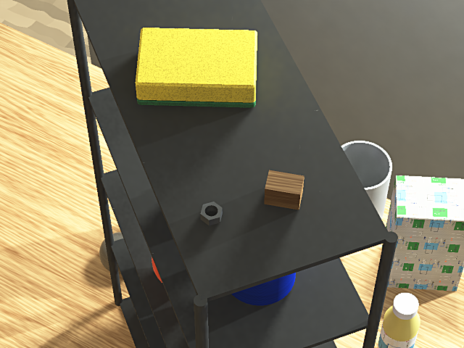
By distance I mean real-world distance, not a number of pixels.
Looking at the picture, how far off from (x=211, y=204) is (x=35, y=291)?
687 millimetres

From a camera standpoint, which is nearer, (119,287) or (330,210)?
(330,210)

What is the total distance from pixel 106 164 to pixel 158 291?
49.2 cm

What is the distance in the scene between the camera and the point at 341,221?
0.94 m

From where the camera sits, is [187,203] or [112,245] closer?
[187,203]

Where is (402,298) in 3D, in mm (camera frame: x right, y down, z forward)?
(206, 150, 1409)

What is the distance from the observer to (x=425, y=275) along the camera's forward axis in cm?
154.0

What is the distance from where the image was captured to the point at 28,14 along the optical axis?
2767 millimetres

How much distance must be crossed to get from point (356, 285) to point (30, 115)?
0.55m

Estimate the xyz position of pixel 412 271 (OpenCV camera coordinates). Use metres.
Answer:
(0.238, 0.128, 1.535)

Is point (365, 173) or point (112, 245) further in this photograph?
point (365, 173)

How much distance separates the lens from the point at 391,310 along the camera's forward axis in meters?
1.42

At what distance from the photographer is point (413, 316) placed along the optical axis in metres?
1.41

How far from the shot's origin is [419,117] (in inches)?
76.40

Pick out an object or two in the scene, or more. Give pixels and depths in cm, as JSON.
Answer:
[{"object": "bottle", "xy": [400, 323], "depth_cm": 141.4}, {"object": "nut", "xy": [209, 208], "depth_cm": 94.4}]

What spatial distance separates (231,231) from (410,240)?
58.6 centimetres

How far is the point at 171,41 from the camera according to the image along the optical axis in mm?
1018

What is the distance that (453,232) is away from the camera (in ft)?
4.77
